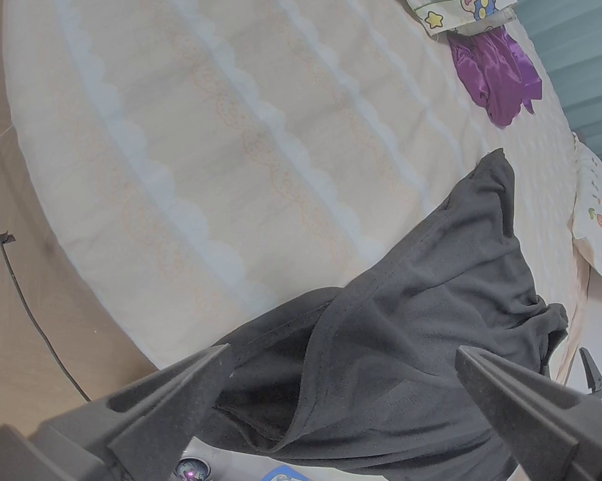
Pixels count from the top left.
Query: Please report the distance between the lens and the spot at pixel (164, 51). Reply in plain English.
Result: It's roughly 0.120 m from the lens.
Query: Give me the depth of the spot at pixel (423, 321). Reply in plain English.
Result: Estimated at 0.180 m.
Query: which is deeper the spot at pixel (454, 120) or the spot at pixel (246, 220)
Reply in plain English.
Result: The spot at pixel (454, 120) is farther.
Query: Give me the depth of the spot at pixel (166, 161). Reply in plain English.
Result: 0.123 m.
